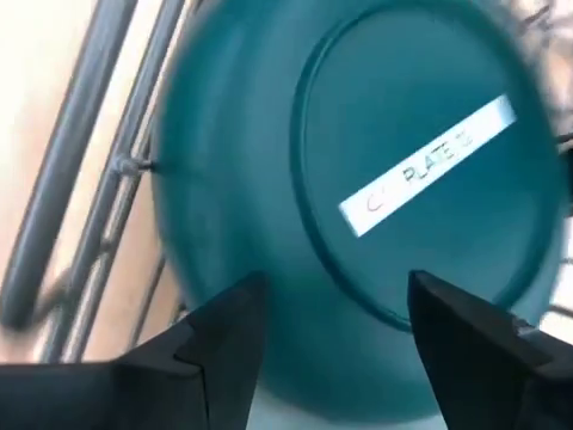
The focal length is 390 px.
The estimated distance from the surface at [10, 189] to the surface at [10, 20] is 8 cm.
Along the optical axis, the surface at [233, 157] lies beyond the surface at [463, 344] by 4 cm.
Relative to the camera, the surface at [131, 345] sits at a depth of 22 cm.
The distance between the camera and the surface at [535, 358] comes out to 6 cm.
